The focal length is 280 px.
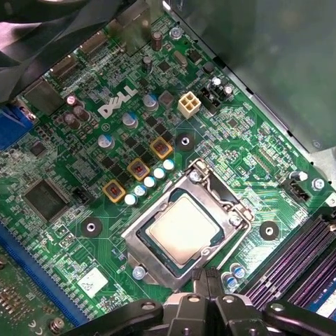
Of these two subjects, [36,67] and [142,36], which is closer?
[36,67]

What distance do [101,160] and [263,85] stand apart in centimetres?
11.0

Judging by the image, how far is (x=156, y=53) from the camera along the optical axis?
0.179 metres

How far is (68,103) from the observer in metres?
0.161

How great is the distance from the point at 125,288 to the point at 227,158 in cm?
9.8

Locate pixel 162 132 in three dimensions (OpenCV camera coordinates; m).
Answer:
(-0.003, -0.022, 0.172)

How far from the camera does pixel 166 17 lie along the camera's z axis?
0.182 meters

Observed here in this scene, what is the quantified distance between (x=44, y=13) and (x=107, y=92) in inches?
2.66

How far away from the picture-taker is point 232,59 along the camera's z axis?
17.6 centimetres

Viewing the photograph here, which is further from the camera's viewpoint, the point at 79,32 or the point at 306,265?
the point at 306,265

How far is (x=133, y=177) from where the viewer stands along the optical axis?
167 mm

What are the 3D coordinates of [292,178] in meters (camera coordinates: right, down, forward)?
(0.075, 0.007, 0.161)

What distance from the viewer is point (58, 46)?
122mm

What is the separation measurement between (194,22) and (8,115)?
0.410ft

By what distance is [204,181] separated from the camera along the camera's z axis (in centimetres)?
16.5

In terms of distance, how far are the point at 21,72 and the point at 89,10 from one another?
3.8 cm

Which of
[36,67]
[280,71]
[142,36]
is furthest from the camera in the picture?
[142,36]

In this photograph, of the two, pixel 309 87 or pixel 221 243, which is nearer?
pixel 309 87

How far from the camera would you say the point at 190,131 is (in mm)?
173

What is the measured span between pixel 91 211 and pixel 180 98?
0.286 feet

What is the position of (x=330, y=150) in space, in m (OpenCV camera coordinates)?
(0.111, -0.012, 0.182)

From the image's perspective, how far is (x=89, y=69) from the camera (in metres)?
0.176

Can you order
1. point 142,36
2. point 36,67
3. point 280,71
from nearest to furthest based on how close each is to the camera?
1. point 36,67
2. point 280,71
3. point 142,36
